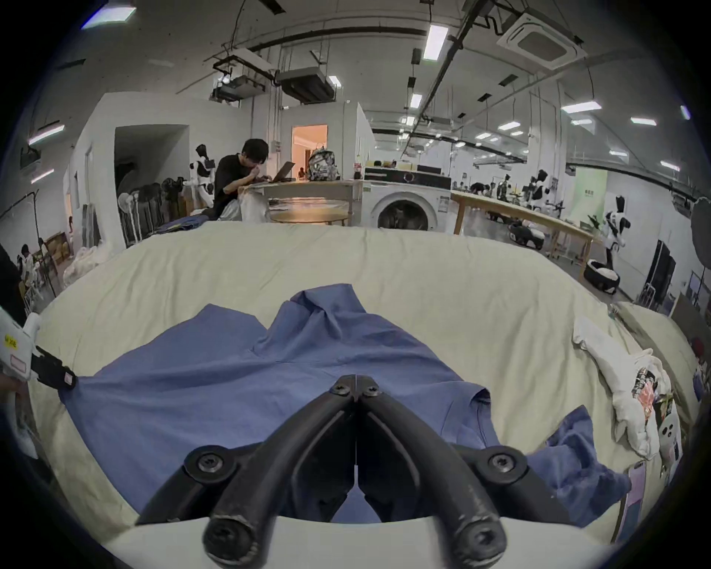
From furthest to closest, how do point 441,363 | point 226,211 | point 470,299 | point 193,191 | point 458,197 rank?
point 193,191 > point 226,211 > point 458,197 > point 470,299 > point 441,363

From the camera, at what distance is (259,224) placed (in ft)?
2.852

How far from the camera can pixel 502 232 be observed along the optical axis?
168.20 inches

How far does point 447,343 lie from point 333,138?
21.496 ft

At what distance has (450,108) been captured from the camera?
562.3cm

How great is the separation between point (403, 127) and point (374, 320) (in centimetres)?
884.2

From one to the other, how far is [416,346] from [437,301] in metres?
0.148

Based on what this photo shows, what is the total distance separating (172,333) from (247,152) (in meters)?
1.626

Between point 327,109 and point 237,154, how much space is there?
5216 mm

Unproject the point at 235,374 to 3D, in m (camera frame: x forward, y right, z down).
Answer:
(0.222, -0.151, 0.113)

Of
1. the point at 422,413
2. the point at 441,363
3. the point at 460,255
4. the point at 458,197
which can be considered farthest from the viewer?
the point at 458,197

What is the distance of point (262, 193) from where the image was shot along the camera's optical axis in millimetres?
1490

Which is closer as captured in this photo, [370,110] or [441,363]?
[441,363]

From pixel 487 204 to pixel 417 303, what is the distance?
1.270 meters

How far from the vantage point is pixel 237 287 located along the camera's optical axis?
1.307 feet

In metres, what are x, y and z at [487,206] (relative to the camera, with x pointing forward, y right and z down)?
(1.199, 0.908, -0.532)

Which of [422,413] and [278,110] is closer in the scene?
[422,413]

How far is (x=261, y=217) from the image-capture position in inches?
59.86

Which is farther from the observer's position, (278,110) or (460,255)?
(278,110)

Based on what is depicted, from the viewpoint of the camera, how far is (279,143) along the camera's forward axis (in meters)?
5.178

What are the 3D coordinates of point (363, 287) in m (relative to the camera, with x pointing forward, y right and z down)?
(0.419, 0.015, 0.006)

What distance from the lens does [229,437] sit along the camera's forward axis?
15.4 cm

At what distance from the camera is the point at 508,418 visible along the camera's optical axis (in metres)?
0.173
